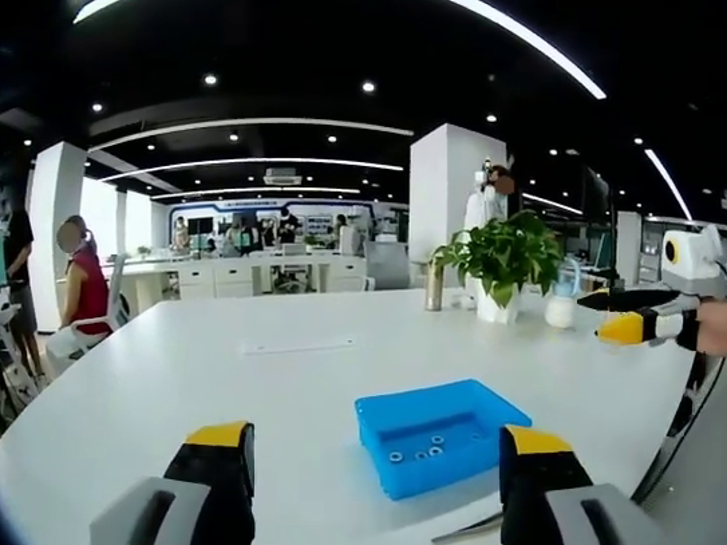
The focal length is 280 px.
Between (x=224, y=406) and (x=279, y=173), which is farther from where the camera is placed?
(x=279, y=173)

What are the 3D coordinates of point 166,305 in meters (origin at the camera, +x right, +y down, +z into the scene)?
(-0.781, 0.116, 0.912)

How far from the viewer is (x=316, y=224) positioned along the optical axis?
17.396 feet

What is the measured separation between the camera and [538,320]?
774mm

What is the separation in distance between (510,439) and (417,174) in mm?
3967

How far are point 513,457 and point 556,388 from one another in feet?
1.408

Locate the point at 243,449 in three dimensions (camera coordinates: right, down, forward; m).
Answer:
(-0.043, 0.060, 0.077)

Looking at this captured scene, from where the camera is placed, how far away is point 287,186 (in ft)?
16.807

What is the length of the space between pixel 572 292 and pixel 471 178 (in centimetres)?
288.3

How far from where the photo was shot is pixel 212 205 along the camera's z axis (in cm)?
498.3

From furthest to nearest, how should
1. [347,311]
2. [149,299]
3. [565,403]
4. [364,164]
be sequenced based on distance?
[364,164] → [149,299] → [347,311] → [565,403]

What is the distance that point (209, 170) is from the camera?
4.649 m

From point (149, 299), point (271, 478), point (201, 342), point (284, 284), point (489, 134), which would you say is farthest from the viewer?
point (284, 284)

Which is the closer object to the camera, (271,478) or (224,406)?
(271,478)

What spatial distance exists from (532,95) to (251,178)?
195.26 inches

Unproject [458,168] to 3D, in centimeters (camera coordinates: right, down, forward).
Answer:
(112.7, -128.0, 310.9)

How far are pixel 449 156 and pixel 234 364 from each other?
3276mm

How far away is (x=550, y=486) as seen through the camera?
0.048 meters

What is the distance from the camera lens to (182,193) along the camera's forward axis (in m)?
4.722

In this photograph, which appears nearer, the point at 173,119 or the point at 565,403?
the point at 565,403

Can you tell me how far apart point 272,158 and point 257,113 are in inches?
60.15

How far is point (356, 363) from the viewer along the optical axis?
51.5 centimetres

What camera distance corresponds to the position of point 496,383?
0.414 meters
